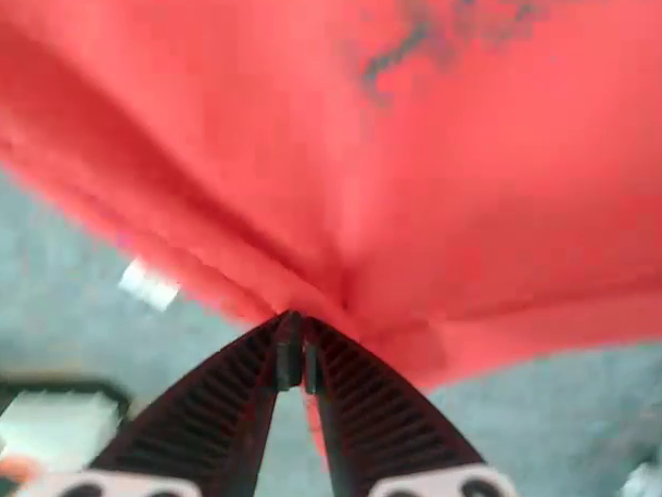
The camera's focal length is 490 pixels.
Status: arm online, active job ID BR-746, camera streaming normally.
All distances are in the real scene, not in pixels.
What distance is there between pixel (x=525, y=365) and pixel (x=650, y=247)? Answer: about 5.0 cm
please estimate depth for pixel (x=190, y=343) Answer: about 17.4 cm
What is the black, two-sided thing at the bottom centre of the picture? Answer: The gripper's fingers
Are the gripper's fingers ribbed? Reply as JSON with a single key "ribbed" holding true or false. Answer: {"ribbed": true}
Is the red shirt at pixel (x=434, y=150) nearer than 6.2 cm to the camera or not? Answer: nope
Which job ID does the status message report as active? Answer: BR-746
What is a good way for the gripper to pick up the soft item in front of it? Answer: Pinch a fold of the fabric
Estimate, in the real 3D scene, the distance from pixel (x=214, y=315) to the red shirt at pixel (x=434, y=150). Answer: about 9.1 cm
